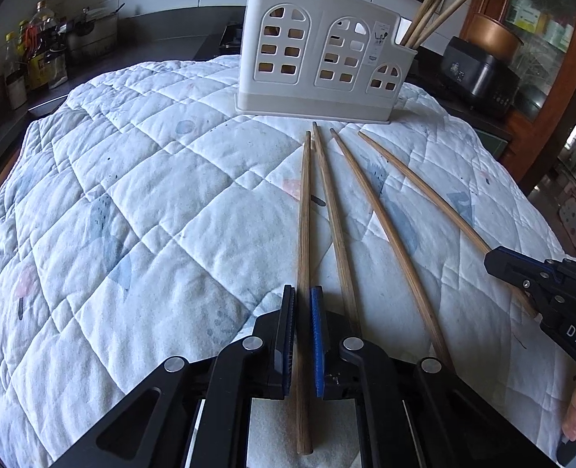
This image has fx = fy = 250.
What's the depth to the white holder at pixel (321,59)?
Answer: Roughly 202 mm.
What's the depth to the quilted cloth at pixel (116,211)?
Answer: Roughly 142 mm.
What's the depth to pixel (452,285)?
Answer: Roughly 145 mm.
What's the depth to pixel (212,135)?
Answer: Roughly 207 mm.
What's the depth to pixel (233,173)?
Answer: Roughly 178 mm.
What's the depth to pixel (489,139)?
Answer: Roughly 644 mm.
